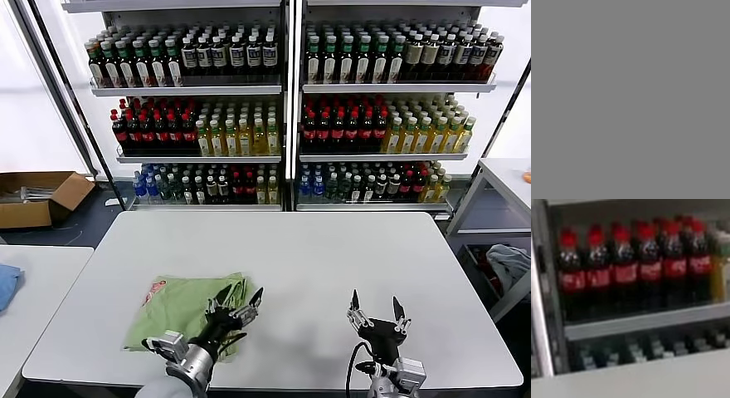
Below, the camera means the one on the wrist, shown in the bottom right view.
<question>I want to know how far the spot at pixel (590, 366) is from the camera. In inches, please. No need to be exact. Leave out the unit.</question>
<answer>48</answer>
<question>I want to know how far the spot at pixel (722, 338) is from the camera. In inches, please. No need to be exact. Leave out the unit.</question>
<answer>53</answer>
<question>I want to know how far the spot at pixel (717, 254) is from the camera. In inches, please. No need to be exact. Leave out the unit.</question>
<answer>47</answer>
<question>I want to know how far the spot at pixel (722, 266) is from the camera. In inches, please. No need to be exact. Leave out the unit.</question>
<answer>47</answer>
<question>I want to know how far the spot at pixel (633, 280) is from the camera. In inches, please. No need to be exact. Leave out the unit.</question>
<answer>46</answer>
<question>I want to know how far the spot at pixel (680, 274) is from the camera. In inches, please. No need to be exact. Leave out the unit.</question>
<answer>47</answer>
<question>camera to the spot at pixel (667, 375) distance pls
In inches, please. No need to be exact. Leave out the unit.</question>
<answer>23</answer>
